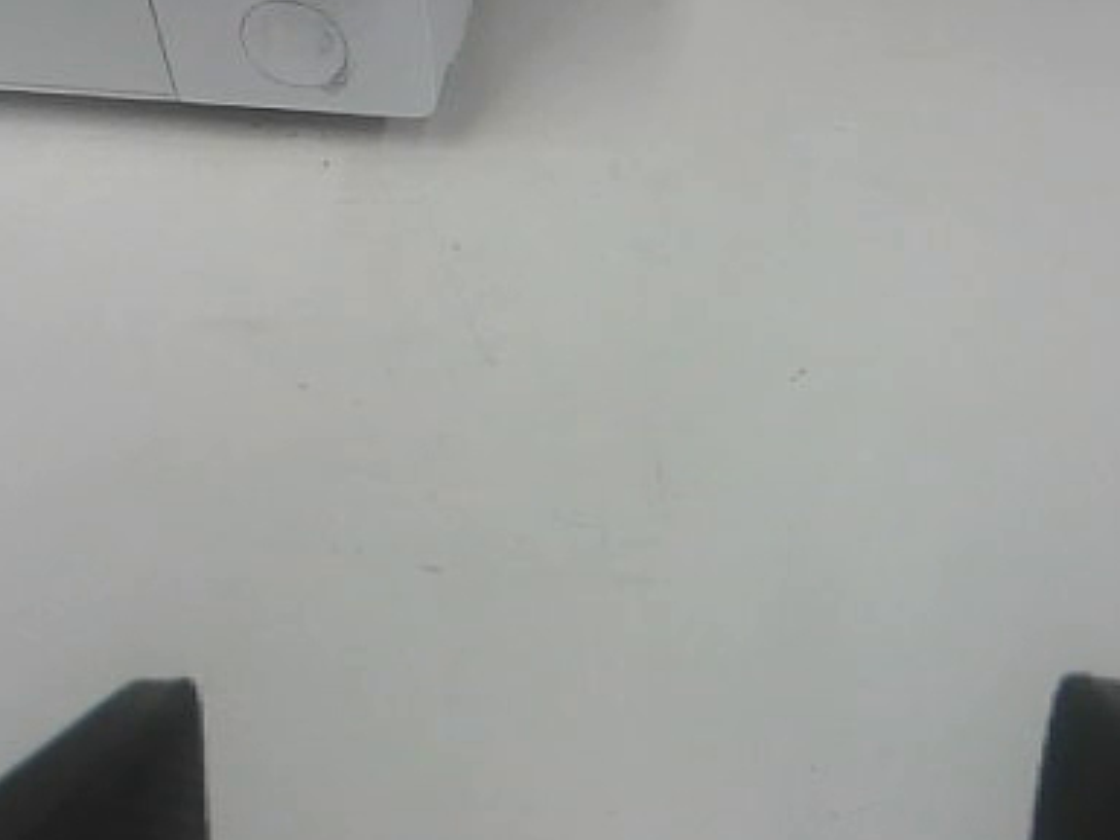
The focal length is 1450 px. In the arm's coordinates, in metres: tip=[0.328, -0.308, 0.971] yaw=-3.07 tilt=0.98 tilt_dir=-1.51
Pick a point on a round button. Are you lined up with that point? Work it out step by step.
Round button: pixel (290, 39)
Going straight down, the gripper lands: below the picture
Error right in the picture ≈ -0.102 m
Error up in the picture ≈ 0.344 m
Picture right, in the arm's axes = (cos(yaw), sin(yaw)) = (cos(-3.07), sin(-3.07)) = (-0.997, -0.072)
Picture up, in the arm's axes = (-sin(yaw), cos(yaw)) = (0.072, -0.997)
Move = error right × picture right + error up × picture up = -0.102 × (-0.997, -0.072) + 0.344 × (0.072, -0.997) = (0.126, -0.336) m
New position = tip + move = (0.328, -0.308) + (0.126, -0.336) = (0.454, -0.644) m
Length of the move = √(0.126² + (-0.336)²) = 0.359 m
Lined up (within 0.02 m)? 0.359 ≥ 0.02, so no
